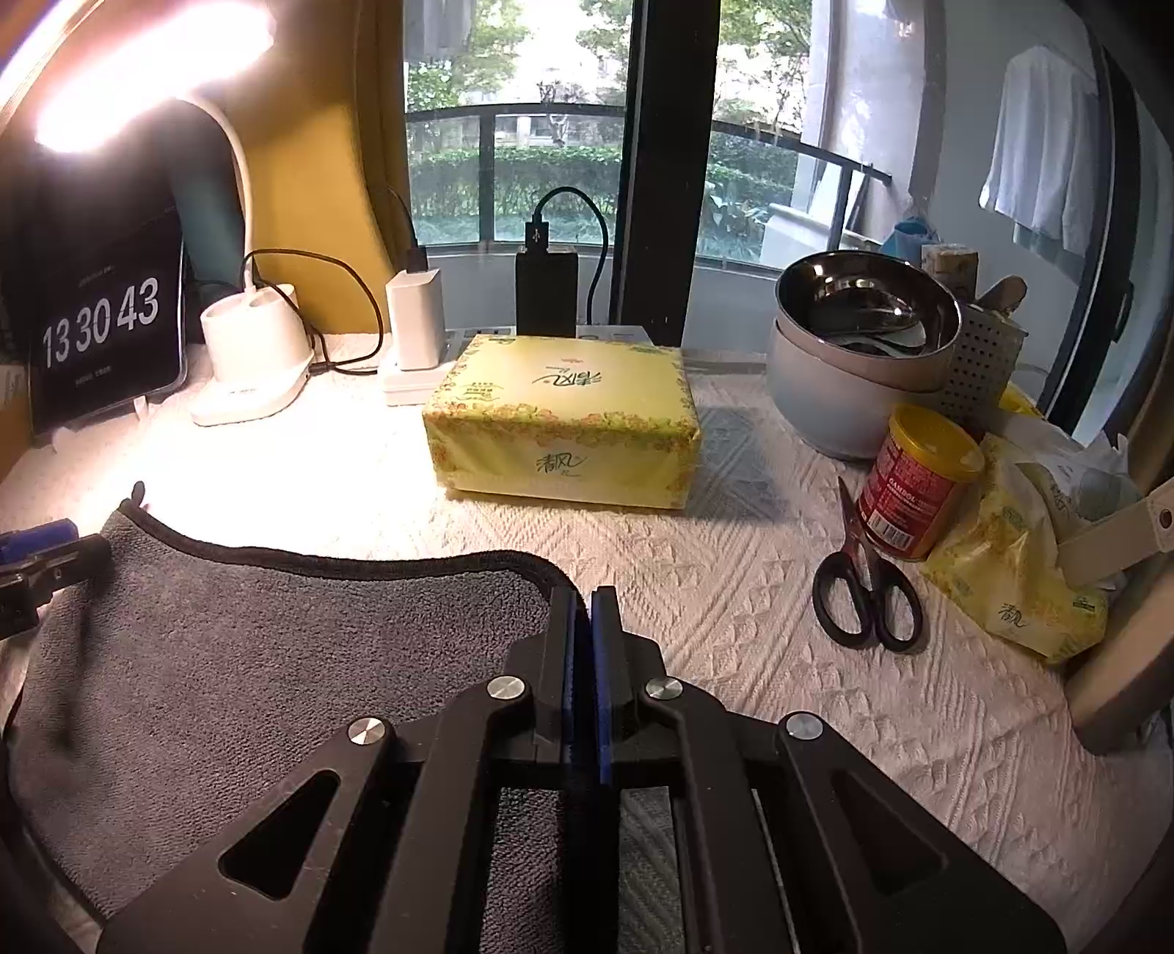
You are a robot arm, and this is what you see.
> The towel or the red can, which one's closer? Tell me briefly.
the towel
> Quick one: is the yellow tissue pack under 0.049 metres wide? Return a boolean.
False
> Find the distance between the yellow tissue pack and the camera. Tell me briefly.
Roughly 0.186 metres from the viewpoint.
